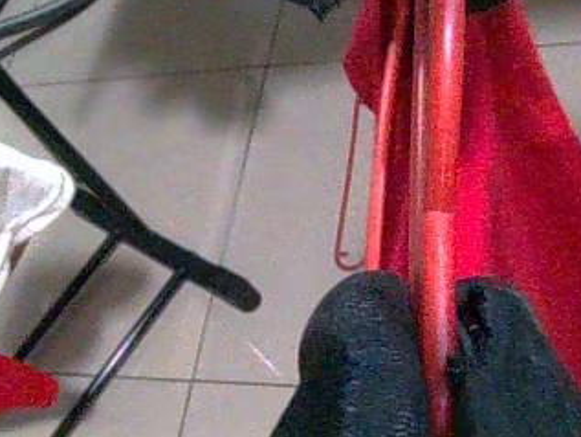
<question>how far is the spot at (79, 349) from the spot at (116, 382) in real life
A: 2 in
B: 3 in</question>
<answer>B: 3 in</answer>
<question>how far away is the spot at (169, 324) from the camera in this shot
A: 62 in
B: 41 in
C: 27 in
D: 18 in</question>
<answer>B: 41 in</answer>
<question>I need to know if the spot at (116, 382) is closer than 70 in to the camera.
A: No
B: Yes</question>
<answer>B: Yes</answer>
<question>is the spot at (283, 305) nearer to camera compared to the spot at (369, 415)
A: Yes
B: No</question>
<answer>B: No</answer>
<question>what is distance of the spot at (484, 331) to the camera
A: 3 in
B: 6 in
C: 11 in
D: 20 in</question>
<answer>A: 3 in</answer>
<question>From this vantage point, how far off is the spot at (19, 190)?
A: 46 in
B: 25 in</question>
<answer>B: 25 in</answer>
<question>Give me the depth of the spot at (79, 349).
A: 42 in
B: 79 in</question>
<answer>A: 42 in</answer>
